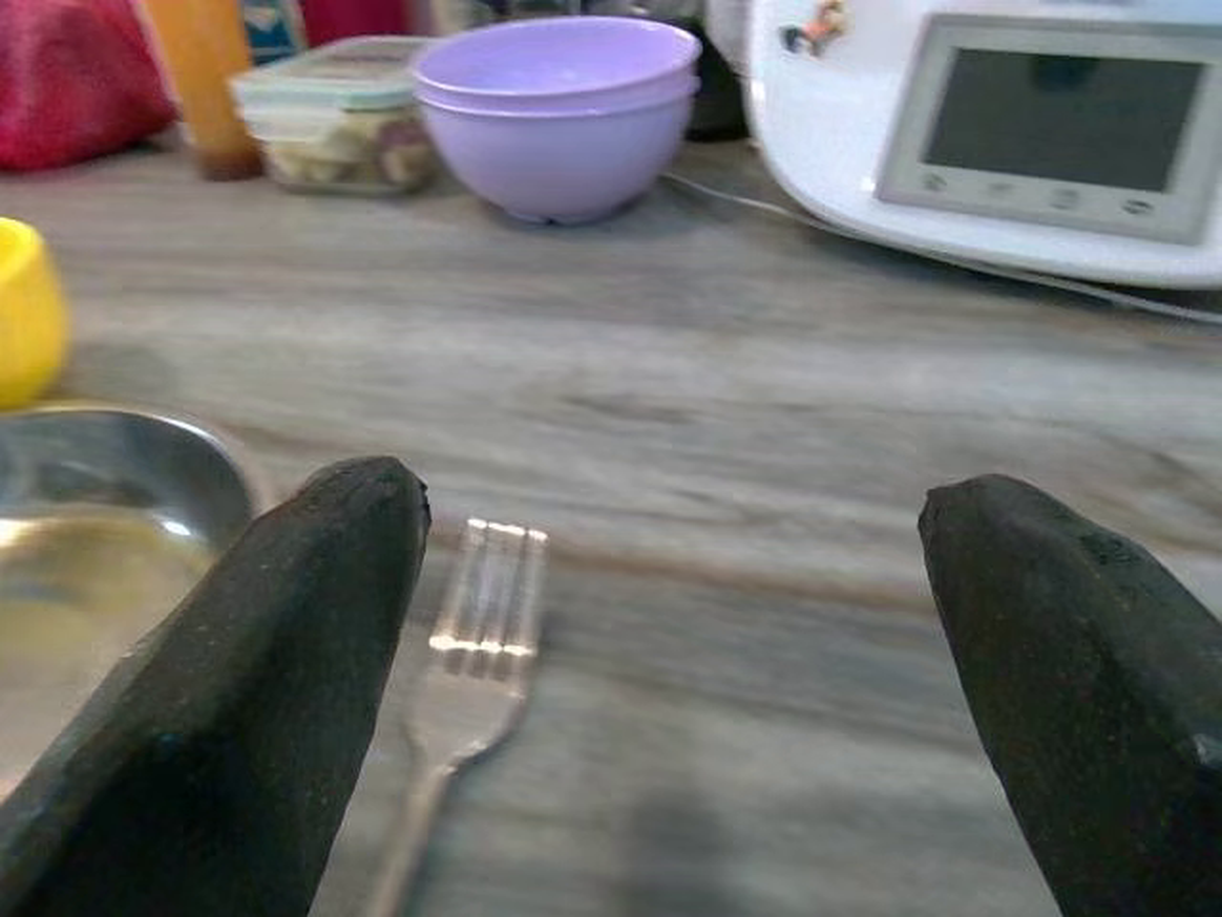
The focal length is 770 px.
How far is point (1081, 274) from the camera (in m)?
0.29
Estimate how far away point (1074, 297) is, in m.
0.30
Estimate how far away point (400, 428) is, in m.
0.25
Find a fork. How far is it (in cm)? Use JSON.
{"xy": [464, 707], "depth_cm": 16.3}
